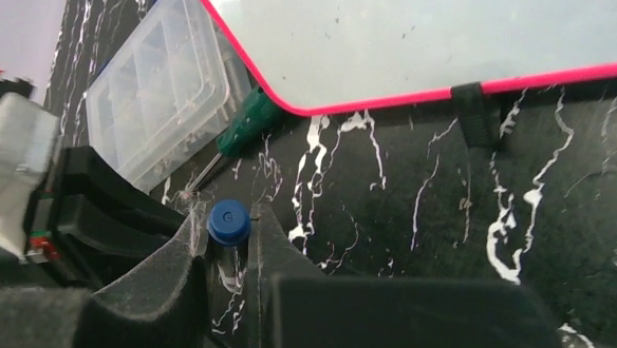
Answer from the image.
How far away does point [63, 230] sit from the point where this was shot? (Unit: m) 0.212
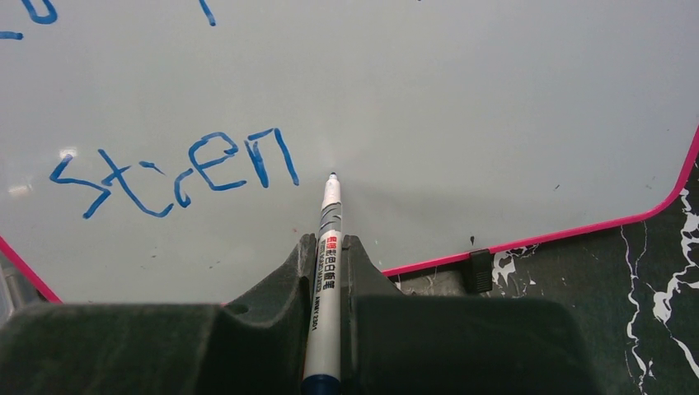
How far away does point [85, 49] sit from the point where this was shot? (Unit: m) 0.155
